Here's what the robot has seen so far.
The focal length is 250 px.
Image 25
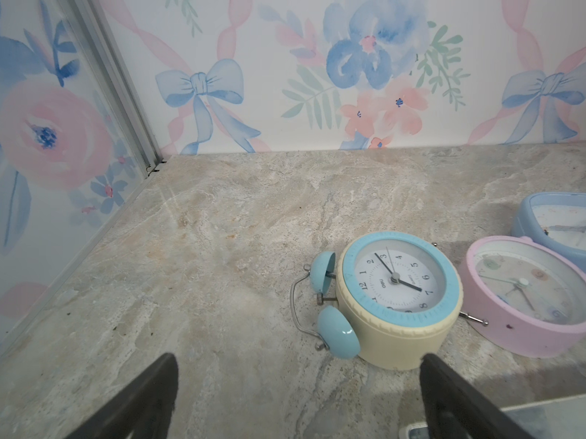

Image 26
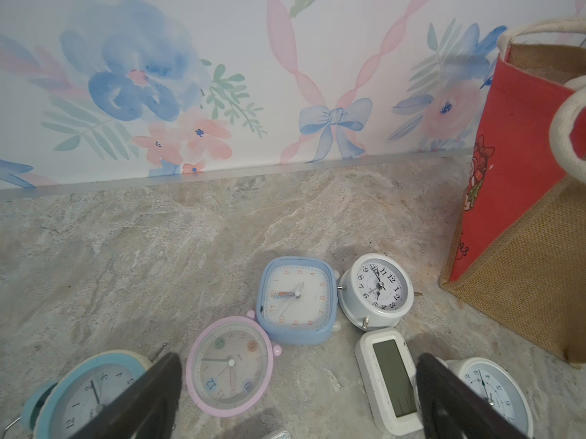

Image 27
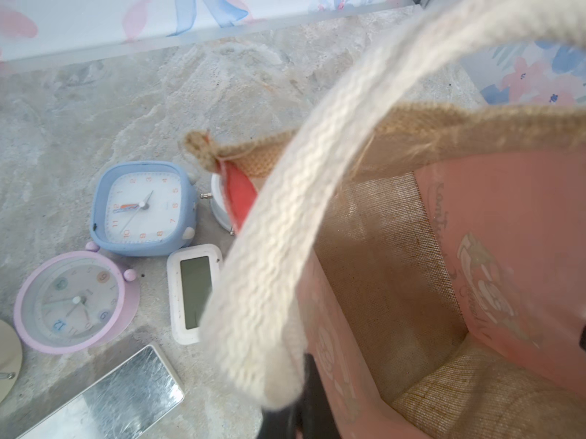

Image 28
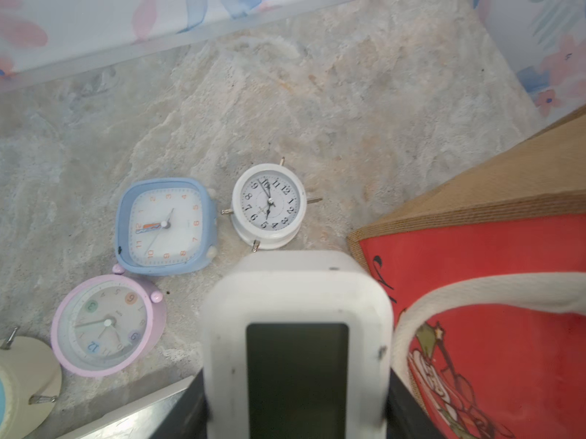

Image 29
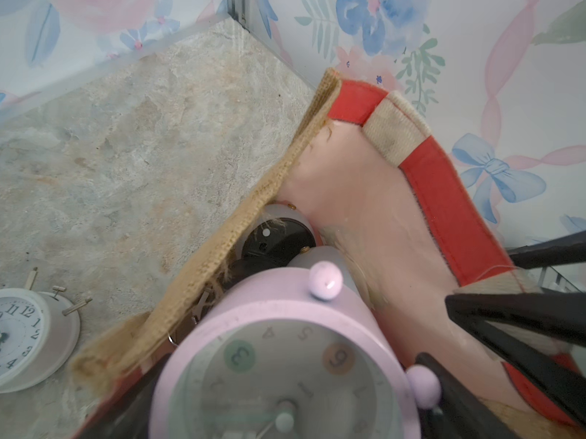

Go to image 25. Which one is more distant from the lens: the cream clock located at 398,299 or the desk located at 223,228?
desk

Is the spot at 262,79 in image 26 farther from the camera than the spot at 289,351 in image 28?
Yes.

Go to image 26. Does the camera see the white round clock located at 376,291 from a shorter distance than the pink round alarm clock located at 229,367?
No.

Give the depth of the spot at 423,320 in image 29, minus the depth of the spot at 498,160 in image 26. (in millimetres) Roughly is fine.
-79

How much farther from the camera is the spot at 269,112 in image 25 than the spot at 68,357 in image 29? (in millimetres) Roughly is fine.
163

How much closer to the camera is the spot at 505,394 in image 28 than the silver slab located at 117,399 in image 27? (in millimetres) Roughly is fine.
93

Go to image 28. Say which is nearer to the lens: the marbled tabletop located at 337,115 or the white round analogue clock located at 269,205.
white round analogue clock

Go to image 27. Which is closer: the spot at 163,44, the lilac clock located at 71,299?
lilac clock located at 71,299

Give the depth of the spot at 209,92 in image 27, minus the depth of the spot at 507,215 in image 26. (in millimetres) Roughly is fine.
106

